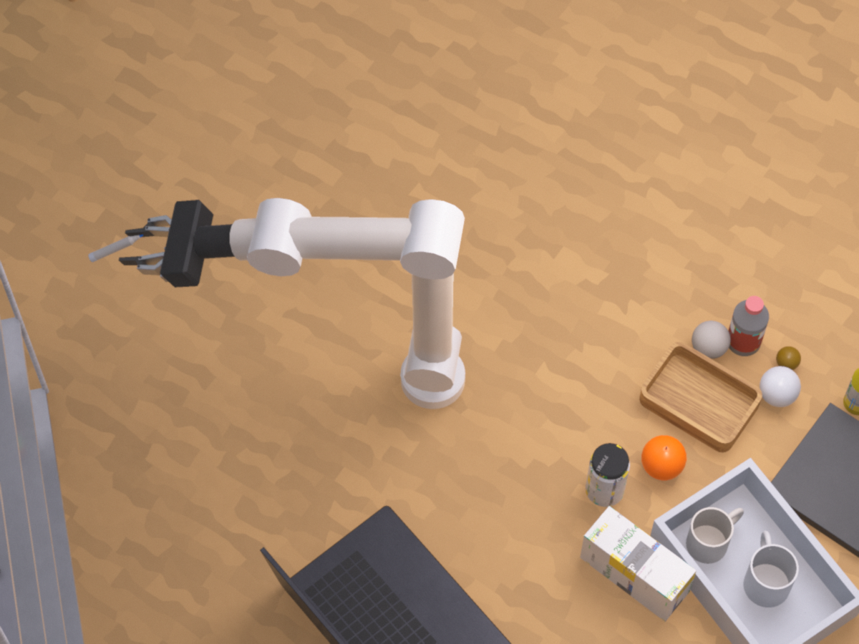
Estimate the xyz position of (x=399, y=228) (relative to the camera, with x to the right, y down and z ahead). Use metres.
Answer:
(-0.045, -0.142, 3.156)

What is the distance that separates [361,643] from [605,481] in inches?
18.73

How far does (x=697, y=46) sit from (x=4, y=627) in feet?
6.351

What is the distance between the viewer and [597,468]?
11.130 feet

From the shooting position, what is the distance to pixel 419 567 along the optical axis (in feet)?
11.272

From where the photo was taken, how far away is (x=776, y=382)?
139.05 inches

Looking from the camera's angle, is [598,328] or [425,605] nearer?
[425,605]

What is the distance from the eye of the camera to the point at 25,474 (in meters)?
3.223

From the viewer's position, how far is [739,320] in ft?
11.635

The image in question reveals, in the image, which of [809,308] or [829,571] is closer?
[829,571]

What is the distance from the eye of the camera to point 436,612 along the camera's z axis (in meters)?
3.400

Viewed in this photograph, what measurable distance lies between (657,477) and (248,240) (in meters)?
0.810

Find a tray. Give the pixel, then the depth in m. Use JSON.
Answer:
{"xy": [700, 396], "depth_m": 3.590}

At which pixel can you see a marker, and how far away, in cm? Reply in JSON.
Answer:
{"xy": [113, 247], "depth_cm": 335.7}

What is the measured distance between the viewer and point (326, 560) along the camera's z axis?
3442mm

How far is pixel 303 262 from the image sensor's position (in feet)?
12.190

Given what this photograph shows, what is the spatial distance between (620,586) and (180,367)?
2.785 ft

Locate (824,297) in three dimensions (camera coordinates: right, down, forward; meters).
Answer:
(0.698, -0.044, 3.684)

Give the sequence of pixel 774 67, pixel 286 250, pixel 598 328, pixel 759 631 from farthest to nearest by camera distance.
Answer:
pixel 774 67 > pixel 598 328 > pixel 759 631 > pixel 286 250
